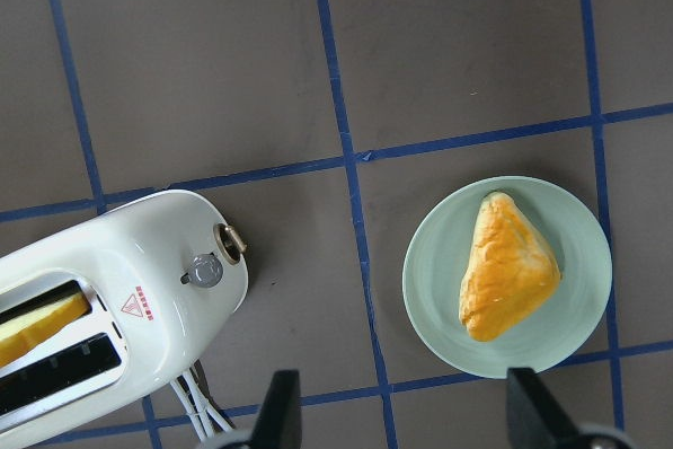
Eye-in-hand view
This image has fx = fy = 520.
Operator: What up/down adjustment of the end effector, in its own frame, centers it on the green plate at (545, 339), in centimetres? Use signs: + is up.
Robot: -11.1
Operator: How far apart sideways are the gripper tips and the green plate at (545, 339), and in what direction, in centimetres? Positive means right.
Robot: 17.0
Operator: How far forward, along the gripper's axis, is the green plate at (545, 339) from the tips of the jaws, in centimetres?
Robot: 35.7
